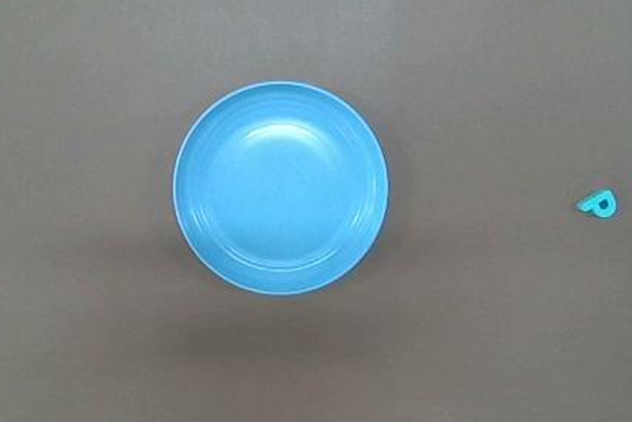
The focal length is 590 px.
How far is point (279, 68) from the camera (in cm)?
53.6
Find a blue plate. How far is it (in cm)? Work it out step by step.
Position in the image: (280, 186)
Edge pixels: (173, 188), (387, 188)
Size in pixels = 387 - 173 = 214 px
True size ≈ 19.7 cm
Depth = focal length · true size / size in pixels = 590 · 19.7 / 214 = 54.3 cm
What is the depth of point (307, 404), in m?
0.61
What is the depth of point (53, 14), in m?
0.52
